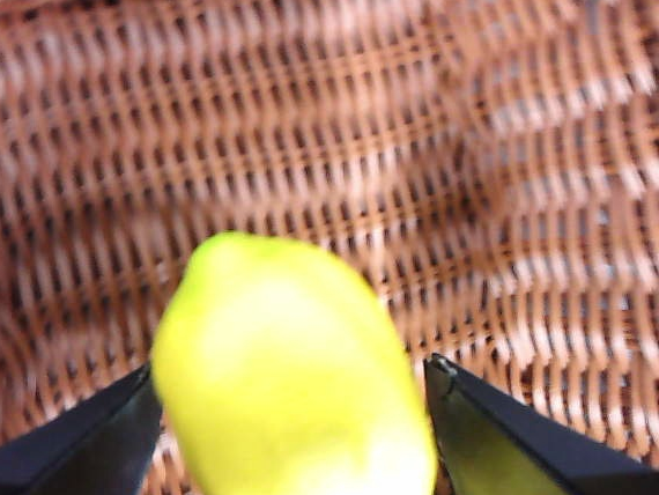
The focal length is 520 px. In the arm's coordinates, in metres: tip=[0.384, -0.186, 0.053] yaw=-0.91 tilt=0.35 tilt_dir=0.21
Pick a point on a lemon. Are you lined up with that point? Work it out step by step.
Lemon: at (287, 390)
Going straight down, the gripper lands at: (301, 393)
Gap right in the image ≈ -0.007 m
Gap up in the image ≈ 0.008 m
Image right, in the arm's axes = (cos(yaw), sin(yaw)) = (cos(-0.91), sin(-0.91)) = (0.614, -0.790)
Image up, in the arm's axes = (-sin(yaw), cos(yaw)) = (0.790, 0.614)
Move = gap right × image right + gap up × image up = -0.007 × (0.614, -0.790) + 0.008 × (0.790, 0.614) = (0.002, 0.010) m
Target = tip + move = (0.384, -0.186) + (0.002, 0.010) = (0.386, -0.176) m
Distance to move = √(0.002² + 0.010²) = 0.010 m
Lined up (within 0.02 m)? 0.010 < 0.02, so yes
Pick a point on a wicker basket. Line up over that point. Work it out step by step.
Wicker basket: at (457, 138)
Going straight down, the gripper lands at: (301, 393)
Gap right in the image ≈ 0.052 m
Gap up in the image ≈ 0.066 m
Image right, in the arm's axes = (cos(yaw), sin(yaw)) = (cos(-0.91), sin(-0.91)) = (0.614, -0.790)
Image up, in the arm's axes = (-sin(yaw), cos(yaw)) = (0.790, 0.614)
Move = gap right × image right + gap up × image up = 0.052 × (0.614, -0.790) + 0.066 × (0.790, 0.614) = (0.084, -0.001) m
Target = tip + move = (0.384, -0.186) + (0.084, -0.001) = (0.468, -0.187) m
Distance to move = √(0.084² + (-0.001)²) = 0.084 m
Already lined up (within 0.02 m)? 0.084 ≥ 0.02, so no
